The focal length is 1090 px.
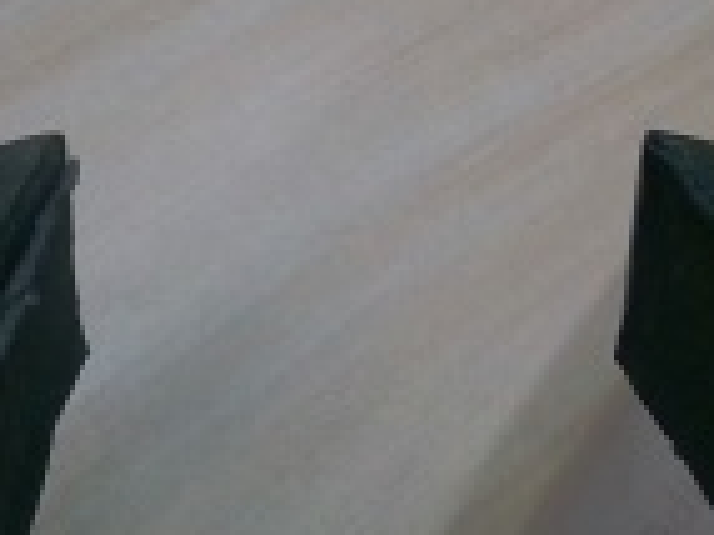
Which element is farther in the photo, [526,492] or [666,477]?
[526,492]

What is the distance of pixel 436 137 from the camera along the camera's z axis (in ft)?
0.548

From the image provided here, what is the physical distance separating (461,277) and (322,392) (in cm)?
2.7

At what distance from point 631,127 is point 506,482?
0.202ft

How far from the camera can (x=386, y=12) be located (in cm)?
17.3

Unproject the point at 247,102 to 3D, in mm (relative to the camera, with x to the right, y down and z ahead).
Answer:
(-17, -25, 161)

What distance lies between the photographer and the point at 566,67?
0.583ft

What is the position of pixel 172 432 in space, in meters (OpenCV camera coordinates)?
(-0.024, 0.021, 0.142)

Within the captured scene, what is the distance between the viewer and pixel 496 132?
0.558ft

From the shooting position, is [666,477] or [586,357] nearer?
[666,477]

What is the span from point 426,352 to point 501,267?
1.8cm

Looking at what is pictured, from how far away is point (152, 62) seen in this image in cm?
16.0

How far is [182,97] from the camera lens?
159 millimetres

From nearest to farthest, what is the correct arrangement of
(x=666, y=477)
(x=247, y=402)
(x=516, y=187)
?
(x=666, y=477) → (x=247, y=402) → (x=516, y=187)

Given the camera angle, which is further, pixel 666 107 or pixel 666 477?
pixel 666 107

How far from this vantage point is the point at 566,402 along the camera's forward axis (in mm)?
157

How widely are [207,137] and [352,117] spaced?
0.074 ft

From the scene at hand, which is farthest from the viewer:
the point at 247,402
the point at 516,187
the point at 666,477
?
the point at 516,187

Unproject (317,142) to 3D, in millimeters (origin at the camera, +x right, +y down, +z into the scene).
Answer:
(-6, -19, 162)

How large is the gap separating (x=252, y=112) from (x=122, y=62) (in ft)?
0.069

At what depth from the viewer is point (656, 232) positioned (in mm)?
95

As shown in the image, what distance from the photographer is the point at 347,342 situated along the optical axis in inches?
5.98

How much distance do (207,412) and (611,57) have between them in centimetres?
9.0
